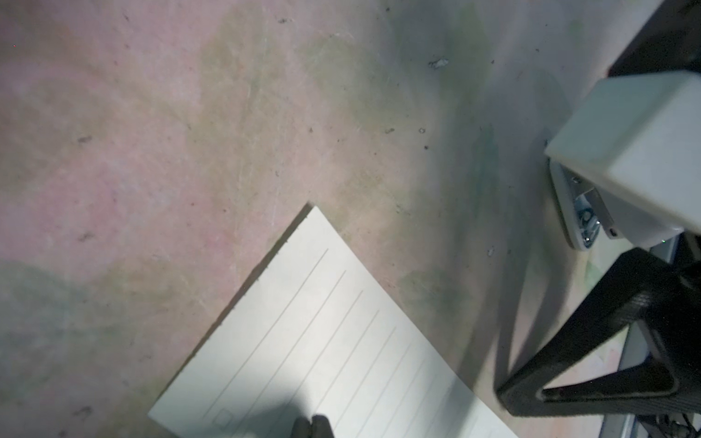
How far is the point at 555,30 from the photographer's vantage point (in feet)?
0.603

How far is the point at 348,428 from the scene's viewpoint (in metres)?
0.099

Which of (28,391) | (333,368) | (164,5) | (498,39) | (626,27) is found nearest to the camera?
(28,391)

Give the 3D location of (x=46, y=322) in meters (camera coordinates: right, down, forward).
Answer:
(-0.066, 0.021, 0.058)

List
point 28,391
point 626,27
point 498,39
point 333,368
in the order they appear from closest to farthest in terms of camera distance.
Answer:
point 28,391 → point 333,368 → point 498,39 → point 626,27

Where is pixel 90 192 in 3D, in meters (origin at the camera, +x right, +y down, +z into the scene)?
(-0.060, -0.006, 0.065)

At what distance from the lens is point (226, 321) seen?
0.261 ft

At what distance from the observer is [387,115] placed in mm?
117

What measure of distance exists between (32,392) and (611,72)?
0.558 ft

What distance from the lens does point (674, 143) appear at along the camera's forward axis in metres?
0.081

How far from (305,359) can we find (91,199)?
0.227 ft

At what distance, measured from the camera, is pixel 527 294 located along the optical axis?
0.162m

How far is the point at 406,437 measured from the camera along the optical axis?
11.4 cm

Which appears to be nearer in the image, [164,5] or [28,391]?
[28,391]

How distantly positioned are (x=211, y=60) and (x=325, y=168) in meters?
0.042

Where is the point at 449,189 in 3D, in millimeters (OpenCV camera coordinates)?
(39, -10, 134)

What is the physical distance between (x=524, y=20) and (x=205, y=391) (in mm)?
200

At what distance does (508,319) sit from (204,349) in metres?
0.136

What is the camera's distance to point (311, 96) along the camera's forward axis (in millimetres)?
99

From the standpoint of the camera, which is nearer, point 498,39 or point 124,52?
point 124,52

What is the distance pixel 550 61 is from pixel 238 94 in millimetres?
168

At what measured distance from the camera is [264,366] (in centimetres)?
8.4

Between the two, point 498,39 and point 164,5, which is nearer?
point 164,5
